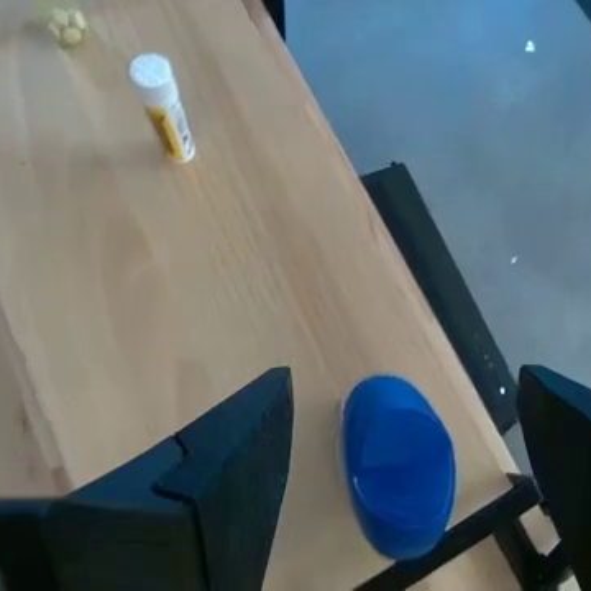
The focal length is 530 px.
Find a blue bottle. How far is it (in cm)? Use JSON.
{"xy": [399, 463], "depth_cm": 18.9}
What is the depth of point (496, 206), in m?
1.430
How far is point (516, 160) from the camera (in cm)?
147.8
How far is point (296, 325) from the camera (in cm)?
29.1
